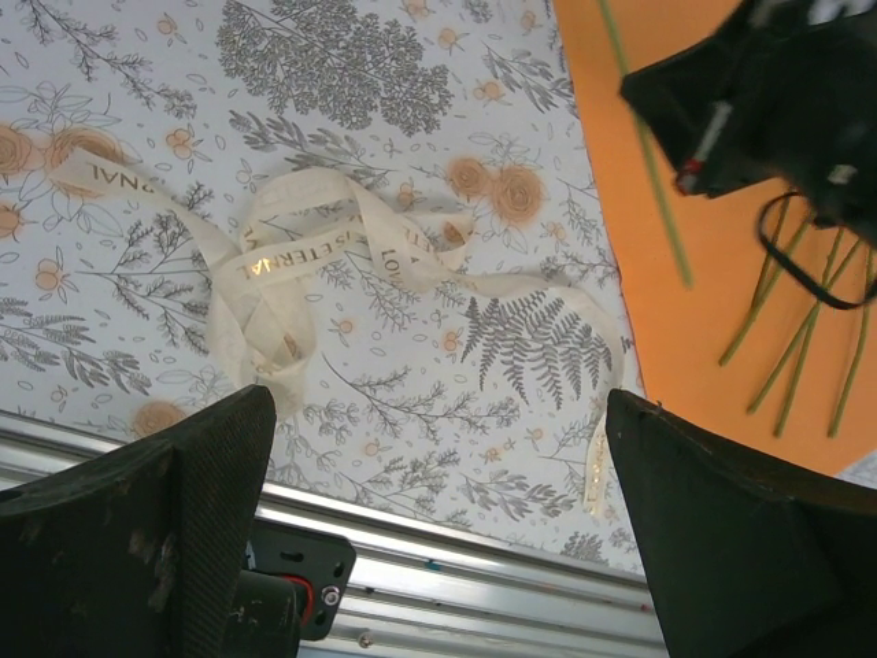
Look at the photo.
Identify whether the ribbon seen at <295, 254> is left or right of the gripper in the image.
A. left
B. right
A
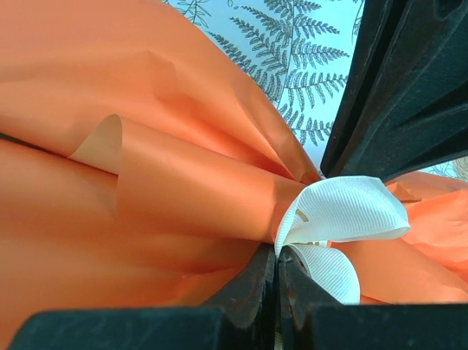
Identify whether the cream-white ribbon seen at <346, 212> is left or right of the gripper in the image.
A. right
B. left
A
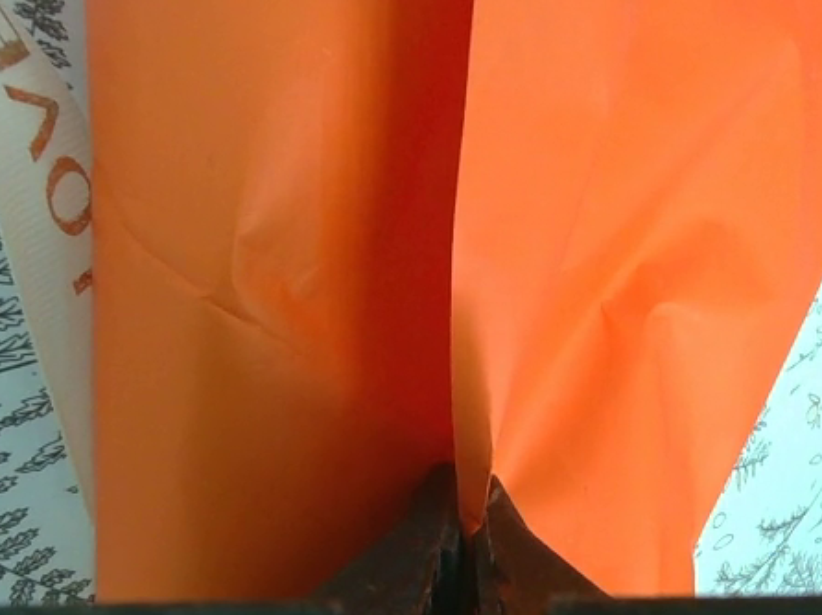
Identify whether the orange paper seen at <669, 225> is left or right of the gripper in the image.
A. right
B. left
A
